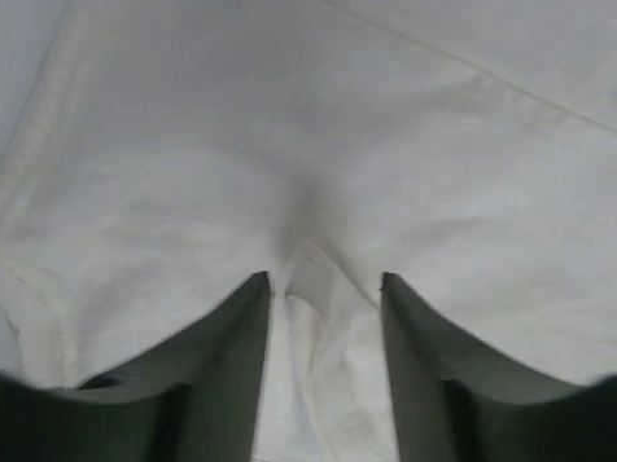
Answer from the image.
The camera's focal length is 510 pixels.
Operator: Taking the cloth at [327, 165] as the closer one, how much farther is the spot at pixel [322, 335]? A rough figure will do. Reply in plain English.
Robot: Seen from the camera, the spot at pixel [322, 335] lies further off than the cloth at [327, 165] by about 39 mm.
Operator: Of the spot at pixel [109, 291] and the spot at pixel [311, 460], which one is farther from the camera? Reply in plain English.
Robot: In this photo, of the spot at pixel [311, 460] and the spot at pixel [109, 291], the more distant one is the spot at pixel [311, 460].
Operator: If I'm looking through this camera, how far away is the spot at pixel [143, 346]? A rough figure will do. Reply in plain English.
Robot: Judging by eye, the spot at pixel [143, 346] is 238 mm from the camera.
